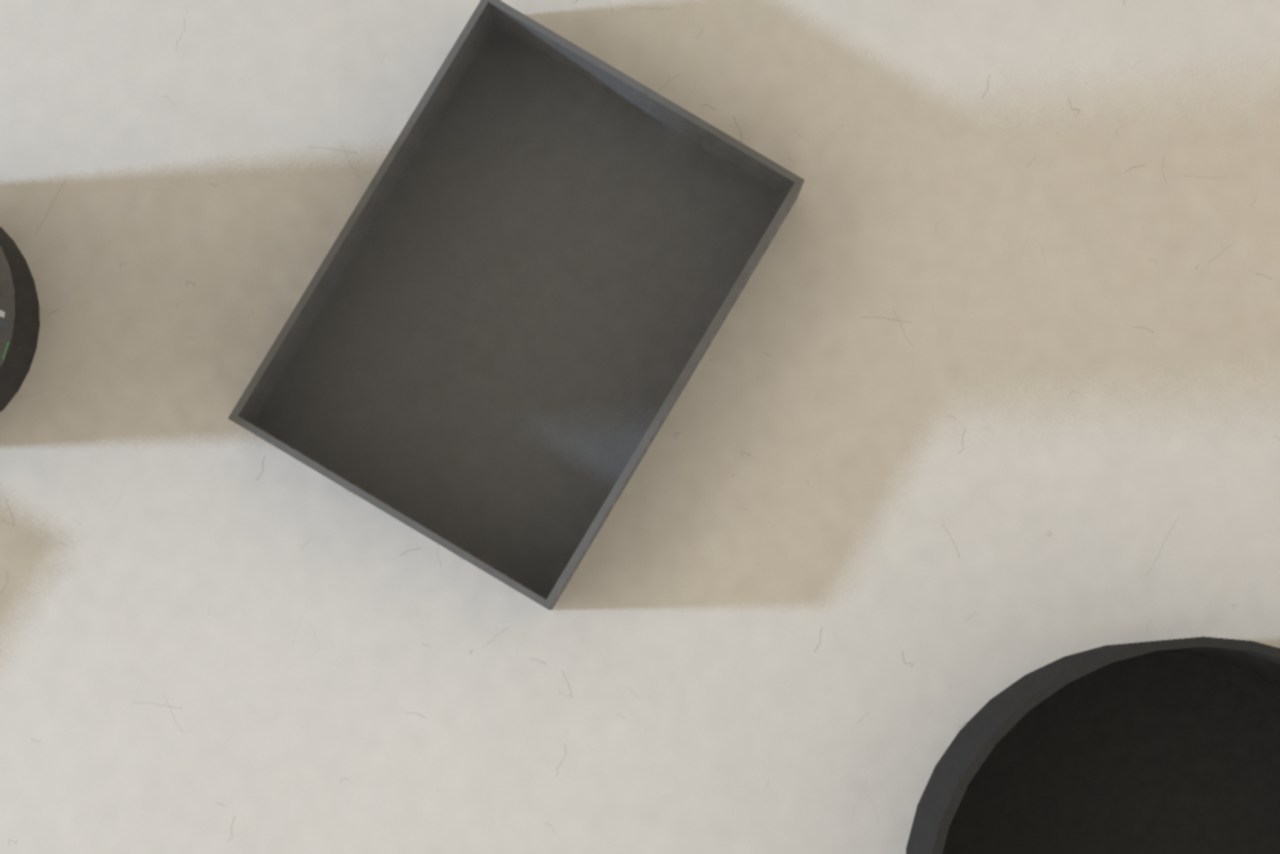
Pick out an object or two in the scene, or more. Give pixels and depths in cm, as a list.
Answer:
- tray (517, 301): 98.4 cm

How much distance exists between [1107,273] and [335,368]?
0.26 metres

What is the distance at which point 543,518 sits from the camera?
3.214 feet

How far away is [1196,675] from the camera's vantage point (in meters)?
0.98

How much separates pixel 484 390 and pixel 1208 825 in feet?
0.92

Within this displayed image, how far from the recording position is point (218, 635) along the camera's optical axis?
98.0cm

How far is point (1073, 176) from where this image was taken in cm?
99.0

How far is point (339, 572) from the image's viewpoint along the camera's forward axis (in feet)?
3.22

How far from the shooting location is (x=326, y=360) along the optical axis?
38.69 inches

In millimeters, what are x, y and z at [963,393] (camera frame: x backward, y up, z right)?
(-986, 11, 108)

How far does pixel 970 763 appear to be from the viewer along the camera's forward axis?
0.88m

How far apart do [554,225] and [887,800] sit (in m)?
0.22

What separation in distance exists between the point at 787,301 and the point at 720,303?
0.02 meters

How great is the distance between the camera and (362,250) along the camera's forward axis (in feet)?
3.23

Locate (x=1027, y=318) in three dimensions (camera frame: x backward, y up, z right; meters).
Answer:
(-0.987, 0.036, 0.130)
